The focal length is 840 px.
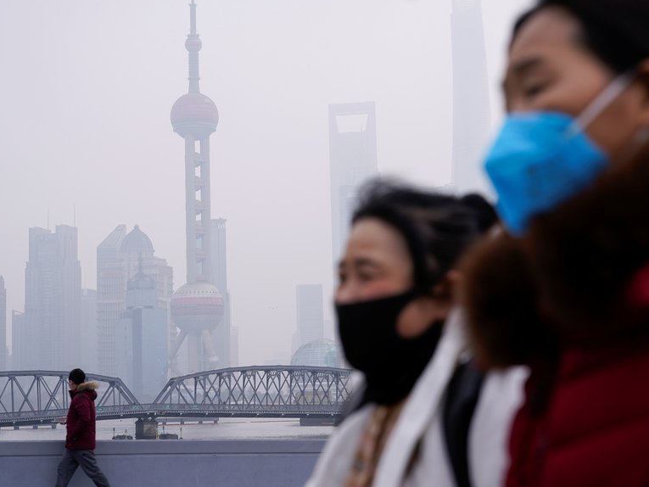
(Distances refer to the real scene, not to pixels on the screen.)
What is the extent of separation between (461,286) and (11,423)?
182 feet

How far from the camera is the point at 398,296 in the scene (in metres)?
1.97

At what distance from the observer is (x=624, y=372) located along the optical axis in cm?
93

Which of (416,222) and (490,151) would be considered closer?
(490,151)

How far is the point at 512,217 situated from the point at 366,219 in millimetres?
1042

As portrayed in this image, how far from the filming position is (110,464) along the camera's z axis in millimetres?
9175

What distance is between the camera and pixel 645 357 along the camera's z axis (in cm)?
92

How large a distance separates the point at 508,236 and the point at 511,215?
8 cm

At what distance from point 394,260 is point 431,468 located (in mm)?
624

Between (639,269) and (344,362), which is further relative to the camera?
(344,362)

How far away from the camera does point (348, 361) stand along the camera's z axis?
2001 mm

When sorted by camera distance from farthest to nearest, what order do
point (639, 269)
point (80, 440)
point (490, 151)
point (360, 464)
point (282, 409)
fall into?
1. point (282, 409)
2. point (80, 440)
3. point (360, 464)
4. point (490, 151)
5. point (639, 269)

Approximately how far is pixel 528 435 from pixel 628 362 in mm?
232

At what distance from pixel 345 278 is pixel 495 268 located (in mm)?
965

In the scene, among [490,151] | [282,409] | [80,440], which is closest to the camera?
[490,151]

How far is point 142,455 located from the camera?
9.16m

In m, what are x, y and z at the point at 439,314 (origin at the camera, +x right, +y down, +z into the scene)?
(0.27, 0.17, 2.00)

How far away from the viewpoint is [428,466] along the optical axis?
5.00 ft

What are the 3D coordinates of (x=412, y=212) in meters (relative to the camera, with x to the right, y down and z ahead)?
(0.22, -0.08, 2.08)

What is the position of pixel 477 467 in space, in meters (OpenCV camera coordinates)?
(0.26, 0.38, 1.41)

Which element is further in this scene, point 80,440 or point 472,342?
point 80,440

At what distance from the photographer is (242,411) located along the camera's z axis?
60008 millimetres

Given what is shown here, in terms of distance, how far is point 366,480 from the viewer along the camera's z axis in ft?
5.79
